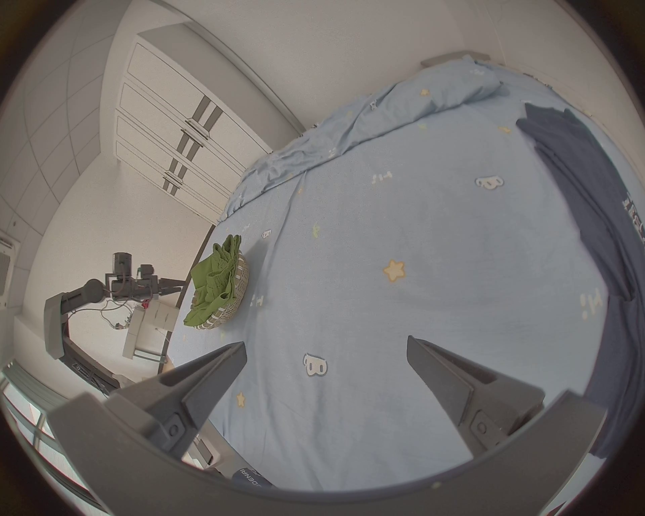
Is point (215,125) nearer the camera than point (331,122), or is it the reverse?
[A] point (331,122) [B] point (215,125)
A
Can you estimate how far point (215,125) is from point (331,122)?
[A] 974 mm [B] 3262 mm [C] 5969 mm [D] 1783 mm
A
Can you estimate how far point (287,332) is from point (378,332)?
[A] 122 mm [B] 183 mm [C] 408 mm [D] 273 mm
B
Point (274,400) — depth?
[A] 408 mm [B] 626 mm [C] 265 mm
C
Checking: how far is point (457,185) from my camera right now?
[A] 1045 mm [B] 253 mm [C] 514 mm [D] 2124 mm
B
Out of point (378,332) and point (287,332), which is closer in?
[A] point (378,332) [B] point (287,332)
A
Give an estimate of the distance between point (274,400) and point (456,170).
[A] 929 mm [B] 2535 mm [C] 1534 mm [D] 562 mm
D
